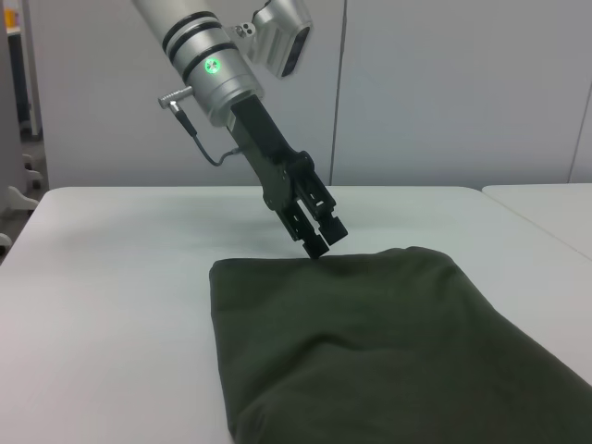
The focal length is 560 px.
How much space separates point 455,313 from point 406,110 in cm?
44.9

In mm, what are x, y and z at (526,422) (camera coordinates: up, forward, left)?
(-122, 349, -139)

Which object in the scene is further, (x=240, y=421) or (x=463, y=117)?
(x=463, y=117)

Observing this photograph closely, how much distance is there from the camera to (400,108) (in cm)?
83.3

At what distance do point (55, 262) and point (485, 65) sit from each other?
0.639m

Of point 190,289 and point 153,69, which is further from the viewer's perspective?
point 153,69

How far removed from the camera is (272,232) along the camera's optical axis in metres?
0.623

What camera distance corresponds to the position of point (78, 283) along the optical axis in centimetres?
48.9

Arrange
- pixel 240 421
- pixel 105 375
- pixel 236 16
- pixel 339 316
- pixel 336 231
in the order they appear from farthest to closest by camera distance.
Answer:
1. pixel 236 16
2. pixel 336 231
3. pixel 339 316
4. pixel 105 375
5. pixel 240 421

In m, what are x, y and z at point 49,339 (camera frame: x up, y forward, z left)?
(-0.083, 0.408, 0.182)

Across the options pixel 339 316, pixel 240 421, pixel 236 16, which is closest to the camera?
pixel 240 421

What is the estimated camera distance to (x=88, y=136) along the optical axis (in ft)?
2.511

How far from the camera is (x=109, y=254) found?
1.786 feet

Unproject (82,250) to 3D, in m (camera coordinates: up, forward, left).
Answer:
(-0.026, 0.552, 0.213)

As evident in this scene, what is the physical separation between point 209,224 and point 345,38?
341 mm

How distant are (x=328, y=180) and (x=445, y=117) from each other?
199mm

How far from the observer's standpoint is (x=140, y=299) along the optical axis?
47.0 cm

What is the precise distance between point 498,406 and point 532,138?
2.055 feet

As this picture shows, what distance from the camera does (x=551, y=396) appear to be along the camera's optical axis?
37.4 cm

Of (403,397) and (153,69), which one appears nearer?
(403,397)

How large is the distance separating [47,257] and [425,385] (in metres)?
0.366

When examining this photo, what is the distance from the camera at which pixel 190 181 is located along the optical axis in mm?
812

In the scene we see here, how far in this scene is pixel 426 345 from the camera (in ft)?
1.347
